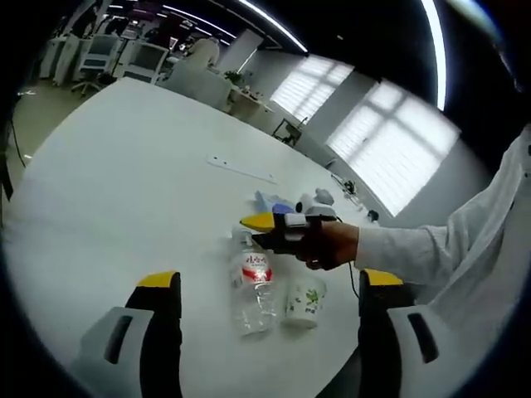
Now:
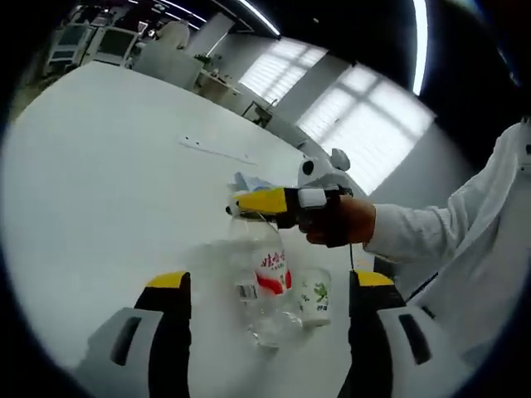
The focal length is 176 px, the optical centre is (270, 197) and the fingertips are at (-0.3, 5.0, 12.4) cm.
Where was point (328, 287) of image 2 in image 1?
[320, 294]
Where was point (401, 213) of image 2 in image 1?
[387, 233]
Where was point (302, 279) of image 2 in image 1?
[296, 285]
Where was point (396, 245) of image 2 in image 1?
[381, 263]
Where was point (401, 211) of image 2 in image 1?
[388, 231]
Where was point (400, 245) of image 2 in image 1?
[385, 264]
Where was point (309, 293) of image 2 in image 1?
[301, 297]
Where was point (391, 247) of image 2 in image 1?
[376, 265]
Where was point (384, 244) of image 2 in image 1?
[369, 262]
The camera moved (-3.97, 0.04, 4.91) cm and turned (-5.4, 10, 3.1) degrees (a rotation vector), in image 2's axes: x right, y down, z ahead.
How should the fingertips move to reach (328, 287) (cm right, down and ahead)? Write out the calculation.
Match in image 1: (320, 294)
Lens distortion: large, but it has little effect on this depth
Without the rotation = (320, 294) rotated by (5.4, -10, -3.1) degrees = (291, 269)
Parallax in x = 291 − 328 = -37 px
Pixels from centre = 291 − 270 = 21 px
Depth = (focal length × move right − pixels from centre × move ahead) / parallax = (176 × (-3.97) − 21 × 4.91) / (-37) = (-698.72 − 103.11) / (-37) = -801.83 / (-37) = 21.7 cm
Right of the camera ≈ 8.2 cm
Down from the camera ≈ 12.8 cm
Offset = (right, down, depth) − fingertips = (8.2, 12.8, 21.7) − (-0.3, 5.0, 12.4) = (8.5, 7.8, 9.3) cm
Between the fingers? no
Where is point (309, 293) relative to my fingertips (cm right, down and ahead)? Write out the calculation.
Match in image 1: (301, 297)
Lens distortion: large, but it has little effect on this depth
Without the rotation = (301, 297) rotated by (5.4, -10, -3.1) degrees = (274, 274)
Parallax in x = 274 − 309 = -35 px
Pixels from centre = 274 − 270 = 4 px
Depth = (focal length × move right − pixels from centre × move ahead) / parallax = (176 × (-3.97) − 4 × 4.91) / (-35) = (-698.72 − 19.64) / (-35) = -718.36 / (-35) = 20.5 cm
Right of the camera ≈ 5.1 cm
Down from the camera ≈ 12.9 cm
Offset = (right, down, depth) − fingertips = (5.1, 12.9, 20.5) − (-0.3, 5.0, 12.4) = (5.4, 7.9, 8.1) cm
Between the fingers? no
